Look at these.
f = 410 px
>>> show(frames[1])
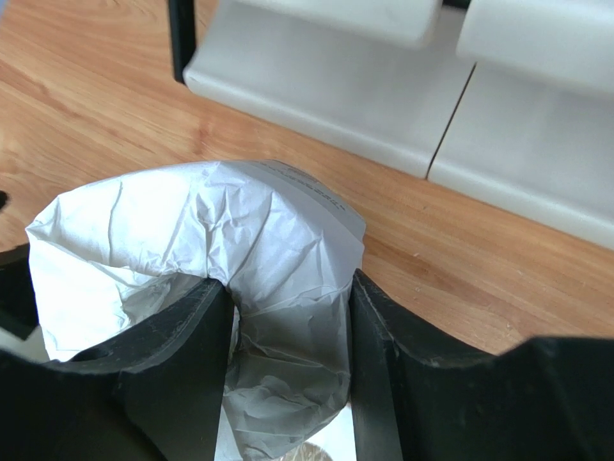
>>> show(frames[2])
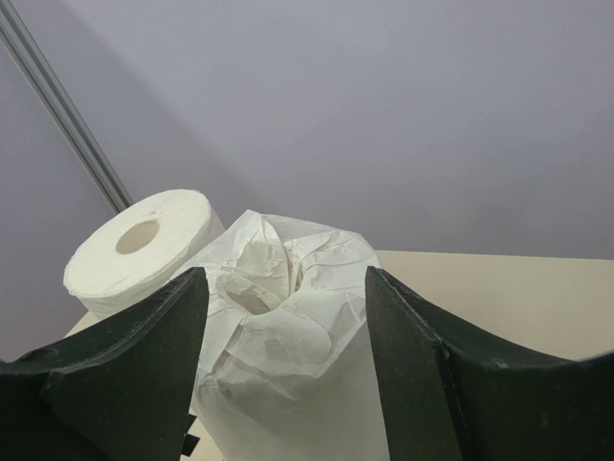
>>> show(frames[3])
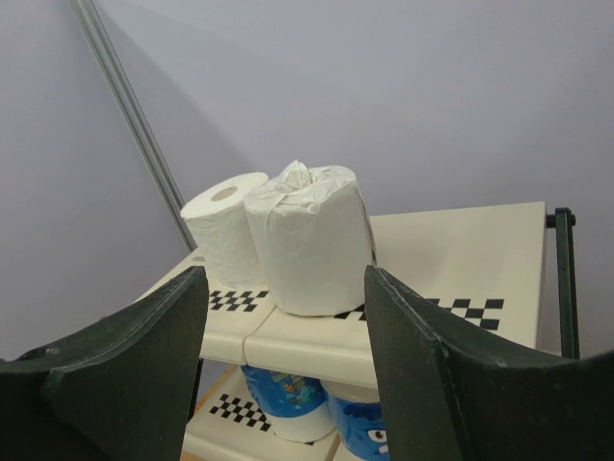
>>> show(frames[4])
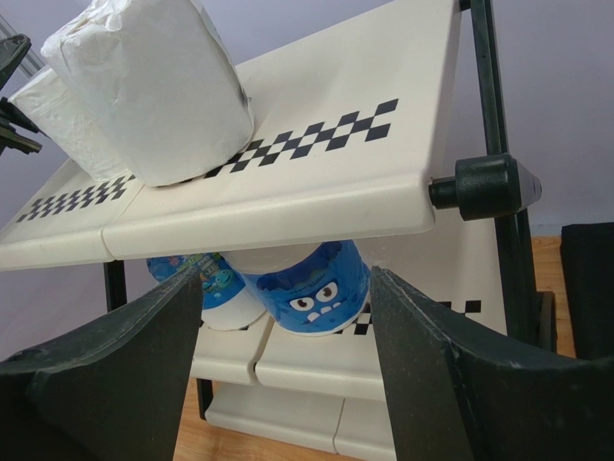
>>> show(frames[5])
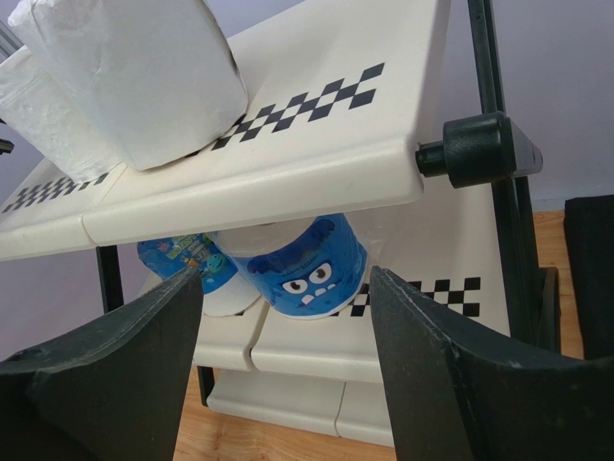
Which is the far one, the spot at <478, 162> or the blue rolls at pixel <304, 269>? The blue rolls at pixel <304, 269>
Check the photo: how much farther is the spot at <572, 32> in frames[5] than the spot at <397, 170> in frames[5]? ~300 mm
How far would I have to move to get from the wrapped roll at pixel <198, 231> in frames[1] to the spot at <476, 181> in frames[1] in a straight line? ~239 mm
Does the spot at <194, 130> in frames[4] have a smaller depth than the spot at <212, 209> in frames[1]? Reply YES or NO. NO
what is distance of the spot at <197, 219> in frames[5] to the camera ~226 mm
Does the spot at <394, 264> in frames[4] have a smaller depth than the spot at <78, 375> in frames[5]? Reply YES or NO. NO
